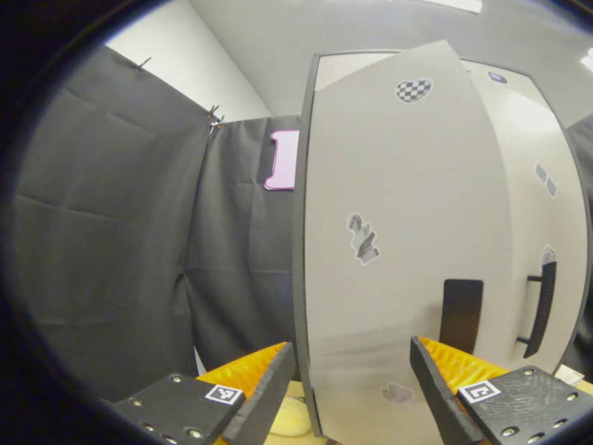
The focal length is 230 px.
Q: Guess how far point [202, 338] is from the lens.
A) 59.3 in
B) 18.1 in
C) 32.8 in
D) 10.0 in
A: C)
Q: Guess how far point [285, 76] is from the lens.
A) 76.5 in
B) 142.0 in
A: A)
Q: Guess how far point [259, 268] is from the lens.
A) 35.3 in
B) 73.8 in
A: A)
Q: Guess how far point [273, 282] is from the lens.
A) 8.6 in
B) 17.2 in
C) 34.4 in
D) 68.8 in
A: C)
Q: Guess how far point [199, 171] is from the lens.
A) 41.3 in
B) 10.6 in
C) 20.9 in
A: A)
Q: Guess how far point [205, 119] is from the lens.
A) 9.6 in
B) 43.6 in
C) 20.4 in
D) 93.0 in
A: B)
